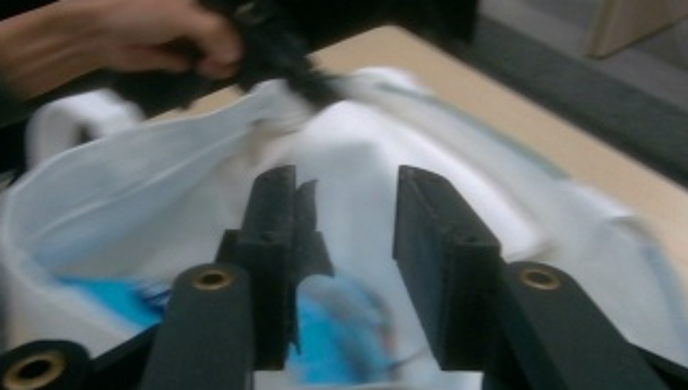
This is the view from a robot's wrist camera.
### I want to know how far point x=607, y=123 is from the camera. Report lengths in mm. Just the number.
1522

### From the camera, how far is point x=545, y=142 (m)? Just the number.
0.528

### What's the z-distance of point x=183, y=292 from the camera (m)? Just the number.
0.064

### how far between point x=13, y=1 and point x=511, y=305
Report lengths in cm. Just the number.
127.8

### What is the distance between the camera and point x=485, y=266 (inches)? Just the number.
2.9

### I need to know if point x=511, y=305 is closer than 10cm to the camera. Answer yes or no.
Yes.

